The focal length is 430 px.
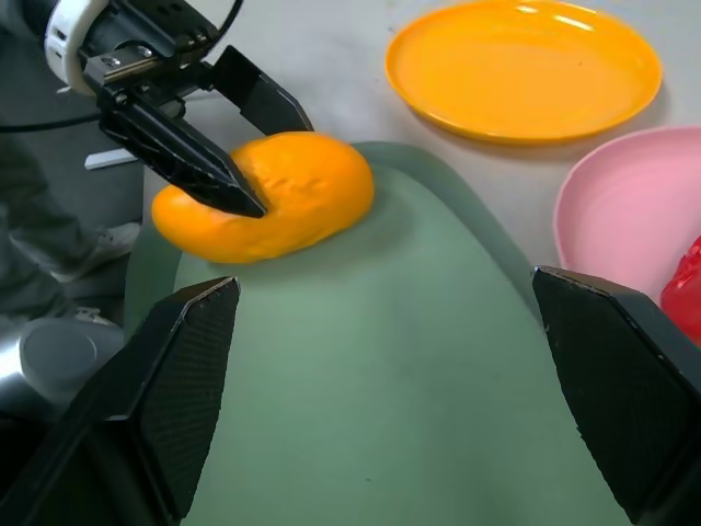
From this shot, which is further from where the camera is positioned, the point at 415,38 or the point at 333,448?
the point at 415,38

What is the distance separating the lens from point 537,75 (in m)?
0.33

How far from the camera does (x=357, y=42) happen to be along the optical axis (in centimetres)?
39.5

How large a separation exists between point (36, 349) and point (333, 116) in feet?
1.01

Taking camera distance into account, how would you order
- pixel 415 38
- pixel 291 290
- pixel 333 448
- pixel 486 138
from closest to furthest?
pixel 333 448, pixel 291 290, pixel 486 138, pixel 415 38

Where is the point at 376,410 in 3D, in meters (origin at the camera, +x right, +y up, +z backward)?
(0.014, -0.064, -0.188)

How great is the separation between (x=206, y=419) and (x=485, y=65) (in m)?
0.36

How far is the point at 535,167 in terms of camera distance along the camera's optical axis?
271mm

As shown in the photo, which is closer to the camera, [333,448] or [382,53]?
[333,448]

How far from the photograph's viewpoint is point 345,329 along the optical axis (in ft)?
0.69

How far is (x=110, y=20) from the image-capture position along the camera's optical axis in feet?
0.66

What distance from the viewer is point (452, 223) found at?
9.65 inches

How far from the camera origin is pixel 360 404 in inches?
7.48

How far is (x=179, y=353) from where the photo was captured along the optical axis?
6.7 cm

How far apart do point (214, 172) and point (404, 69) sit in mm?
226

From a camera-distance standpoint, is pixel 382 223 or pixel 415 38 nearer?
pixel 382 223

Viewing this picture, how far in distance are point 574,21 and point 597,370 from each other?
379mm

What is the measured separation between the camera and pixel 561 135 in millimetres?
269

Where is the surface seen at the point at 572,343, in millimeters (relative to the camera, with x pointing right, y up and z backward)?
(44, -16, -83)

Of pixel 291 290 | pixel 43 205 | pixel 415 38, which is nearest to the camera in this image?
pixel 291 290

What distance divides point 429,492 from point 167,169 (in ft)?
0.58

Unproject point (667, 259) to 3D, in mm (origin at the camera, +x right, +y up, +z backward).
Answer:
(166, 2, -220)

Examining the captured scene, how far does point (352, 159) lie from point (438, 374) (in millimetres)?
116
